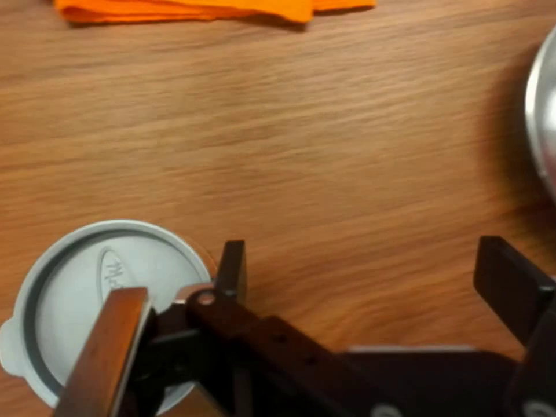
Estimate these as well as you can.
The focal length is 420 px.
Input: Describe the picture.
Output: A dark gripper is seen over a wood-grain surface with a round grey lid-like item at the left, an orange cloth at the top and the edge of a shiny metal object at the right.
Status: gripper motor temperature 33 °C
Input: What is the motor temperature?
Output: The gripper motor temperature is 33 °C.
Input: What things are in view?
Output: An orange cloth, a round grey lid-like object, part of a shiny metal object and a dark gripper are in view on a wooden surface.
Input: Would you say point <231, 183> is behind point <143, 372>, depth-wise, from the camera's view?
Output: Yes
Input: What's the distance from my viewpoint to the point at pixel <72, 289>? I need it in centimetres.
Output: 18.4 centimetres
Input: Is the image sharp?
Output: No, it's somewhat blurry.
